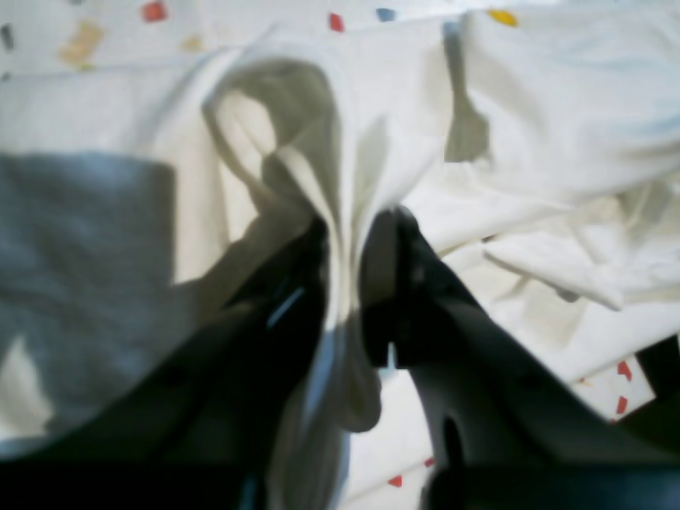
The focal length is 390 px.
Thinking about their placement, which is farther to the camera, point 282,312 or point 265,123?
point 265,123

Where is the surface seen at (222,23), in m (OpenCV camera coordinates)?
(-0.045, -0.090, 0.152)

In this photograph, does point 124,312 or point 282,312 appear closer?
point 282,312

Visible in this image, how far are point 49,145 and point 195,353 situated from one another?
3.63 inches

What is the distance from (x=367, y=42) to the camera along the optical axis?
0.16 meters

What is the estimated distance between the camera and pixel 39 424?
0.12 metres

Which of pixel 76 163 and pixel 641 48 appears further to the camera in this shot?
pixel 641 48

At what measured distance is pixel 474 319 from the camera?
0.07 meters

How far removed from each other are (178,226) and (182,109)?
0.124 ft

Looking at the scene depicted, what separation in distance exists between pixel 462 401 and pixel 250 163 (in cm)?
10.0

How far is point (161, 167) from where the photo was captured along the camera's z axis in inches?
4.92

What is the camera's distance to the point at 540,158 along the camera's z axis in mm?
158

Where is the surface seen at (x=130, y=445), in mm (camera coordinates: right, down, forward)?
(-27, 25, 51)

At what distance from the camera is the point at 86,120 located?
0.12 m

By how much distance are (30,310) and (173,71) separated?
8.7 centimetres

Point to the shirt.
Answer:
(296,141)

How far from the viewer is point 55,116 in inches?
4.73

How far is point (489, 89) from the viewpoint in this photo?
0.520 feet
